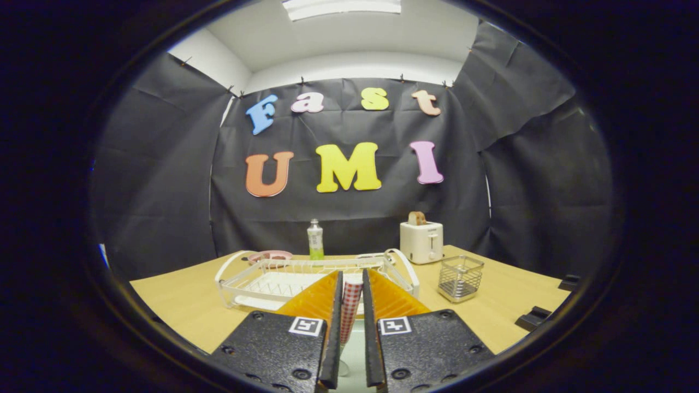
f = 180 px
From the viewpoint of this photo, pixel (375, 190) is 36.5 inches away.
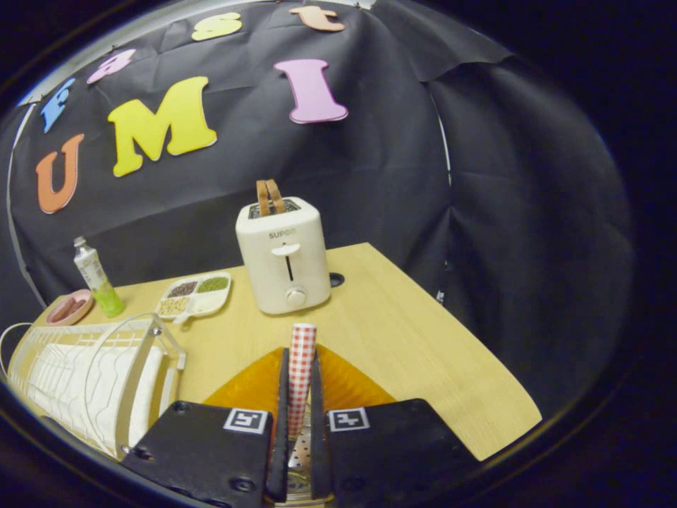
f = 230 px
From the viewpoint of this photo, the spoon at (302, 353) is 4.4 inches away.
